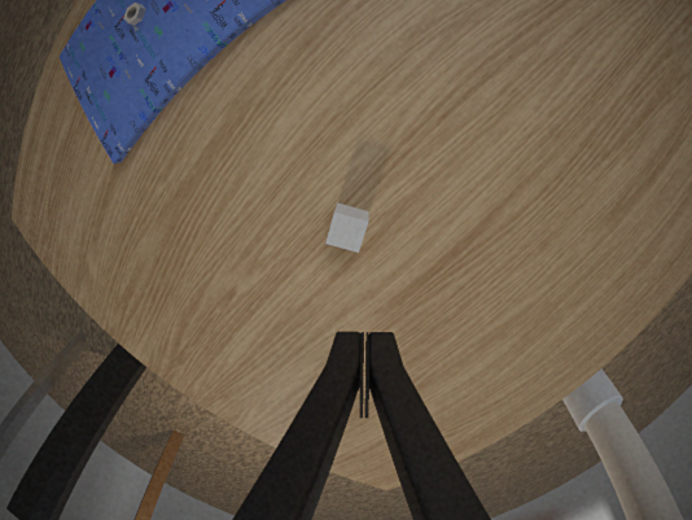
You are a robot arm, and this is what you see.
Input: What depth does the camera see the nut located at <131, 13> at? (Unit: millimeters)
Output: about 140 mm
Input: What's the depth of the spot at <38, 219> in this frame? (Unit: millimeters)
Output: about 241 mm
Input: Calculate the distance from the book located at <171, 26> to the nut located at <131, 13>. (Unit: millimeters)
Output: about 50 mm
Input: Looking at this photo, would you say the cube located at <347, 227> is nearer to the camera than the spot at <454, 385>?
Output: yes
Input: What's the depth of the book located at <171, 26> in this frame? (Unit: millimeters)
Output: about 152 mm
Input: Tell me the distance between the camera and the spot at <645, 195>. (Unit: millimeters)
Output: about 188 mm
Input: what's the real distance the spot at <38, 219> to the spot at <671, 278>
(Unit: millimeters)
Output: about 823 mm
